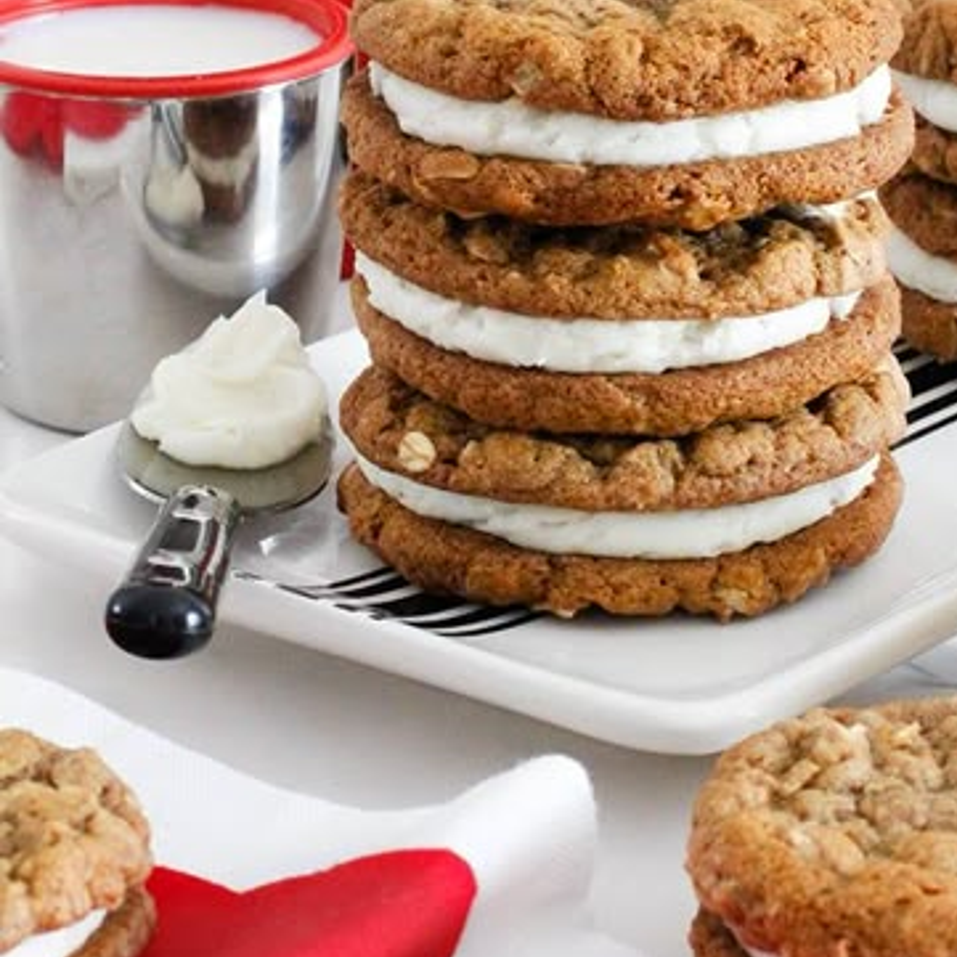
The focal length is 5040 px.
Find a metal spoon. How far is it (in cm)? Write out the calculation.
Location: (194, 539)
Opposite edges: (117, 645), (324, 425)
Span in the image = √((324 - 117)² + (645 - 425)²) = 302 px
True span ≈ 4.2 cm
Distance from the camera = focal length × true span / span in the image = 5040 × 4.2 / 302 = 70.1 cm
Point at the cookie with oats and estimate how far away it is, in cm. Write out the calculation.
Location: (621, 505)
Opposite edges: (340, 499), (897, 499)
Span in the image = 897 - 340 = 557 px
True span ≈ 8.0 cm
Distance from the camera = focal length × true span / span in the image = 5040 × 8.0 / 557 = 72.4 cm
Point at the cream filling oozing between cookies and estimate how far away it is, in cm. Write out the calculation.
Location: (626, 526)
Opposite edges: (367, 478), (849, 505)
Span in the image = √((849 - 367)² + (505 - 478)²) = 483 px
True span ≈ 6.9 cm
Distance from the camera = focal length × true span / span in the image = 5040 × 6.9 / 483 = 72.0 cm
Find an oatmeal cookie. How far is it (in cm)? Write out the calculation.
Location: (619, 184)
Opposite edges: (353, 157), (884, 178)
Span in the image = √((884 - 353)² + (178 - 157)²) = 531 px
True span ≈ 7.4 cm
Distance from the camera = focal length × true span / span in the image = 5040 × 7.4 / 531 = 70.2 cm
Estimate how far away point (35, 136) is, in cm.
81.3
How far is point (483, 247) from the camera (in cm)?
70.9
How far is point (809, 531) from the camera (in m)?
0.729
